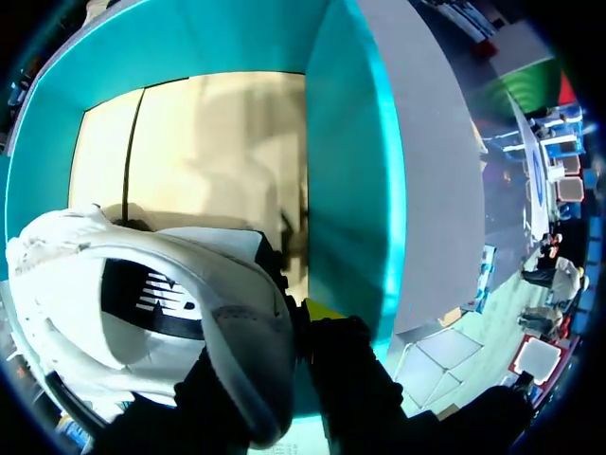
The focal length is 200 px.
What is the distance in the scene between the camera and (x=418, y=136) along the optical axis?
0.744 feet

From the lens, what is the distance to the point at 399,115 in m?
0.220

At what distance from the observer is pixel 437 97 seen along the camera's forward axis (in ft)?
0.766

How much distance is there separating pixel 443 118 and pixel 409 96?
0.081 m

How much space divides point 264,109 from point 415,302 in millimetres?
317

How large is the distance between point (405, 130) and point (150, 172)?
323mm

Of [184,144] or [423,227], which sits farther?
[423,227]

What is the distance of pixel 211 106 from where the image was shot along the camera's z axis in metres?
0.176

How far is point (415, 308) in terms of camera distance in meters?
0.240

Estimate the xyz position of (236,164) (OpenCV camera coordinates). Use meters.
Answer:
(-0.060, -0.062, 0.187)

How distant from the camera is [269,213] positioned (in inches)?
7.69

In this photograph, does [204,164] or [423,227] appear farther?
[423,227]

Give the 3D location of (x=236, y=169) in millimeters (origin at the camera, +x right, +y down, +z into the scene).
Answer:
(-60, -57, 187)

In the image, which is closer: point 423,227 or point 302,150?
point 302,150

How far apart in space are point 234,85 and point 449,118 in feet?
1.147

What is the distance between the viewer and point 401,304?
23.5 centimetres

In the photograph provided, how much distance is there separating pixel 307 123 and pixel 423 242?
0.214 m

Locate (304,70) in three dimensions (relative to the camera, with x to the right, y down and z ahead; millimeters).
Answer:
(9, -185, 184)

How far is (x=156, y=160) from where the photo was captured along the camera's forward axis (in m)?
0.172

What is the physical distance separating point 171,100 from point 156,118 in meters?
0.028

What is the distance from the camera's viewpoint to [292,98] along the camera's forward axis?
0.619ft
